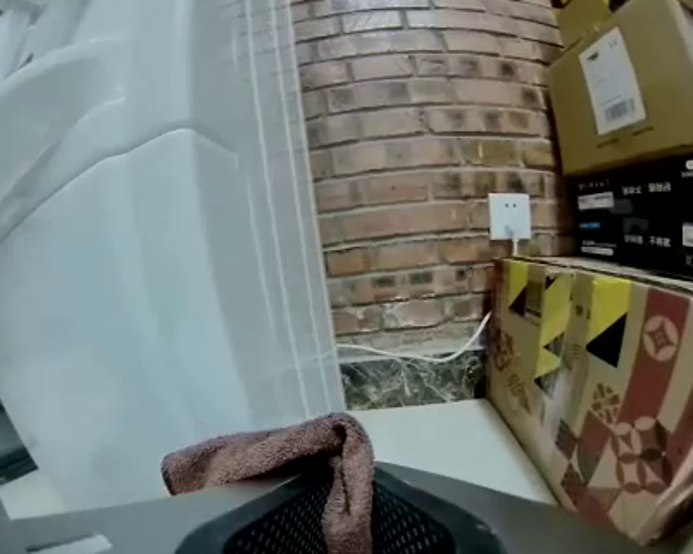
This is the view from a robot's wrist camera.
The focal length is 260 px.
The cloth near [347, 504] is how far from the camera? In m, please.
0.070 metres

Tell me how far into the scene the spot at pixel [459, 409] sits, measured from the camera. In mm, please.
465 millimetres

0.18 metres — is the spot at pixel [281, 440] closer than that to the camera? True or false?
true

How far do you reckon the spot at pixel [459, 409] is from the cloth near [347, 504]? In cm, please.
49.8 centimetres

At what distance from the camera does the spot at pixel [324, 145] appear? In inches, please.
18.9 inches

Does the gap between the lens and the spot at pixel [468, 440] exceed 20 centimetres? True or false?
true

